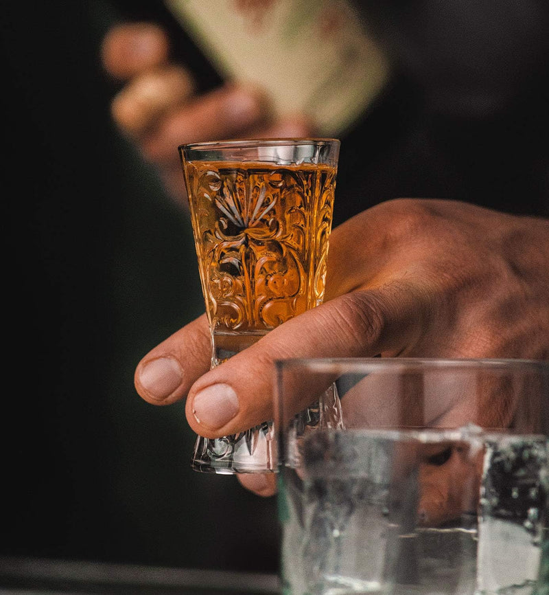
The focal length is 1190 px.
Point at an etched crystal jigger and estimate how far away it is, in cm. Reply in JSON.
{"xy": [259, 260], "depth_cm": 34.5}
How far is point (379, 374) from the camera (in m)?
0.232
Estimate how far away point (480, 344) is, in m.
0.393
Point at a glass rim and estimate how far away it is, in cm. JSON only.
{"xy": [259, 143], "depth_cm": 33.9}
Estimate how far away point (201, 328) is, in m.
0.405
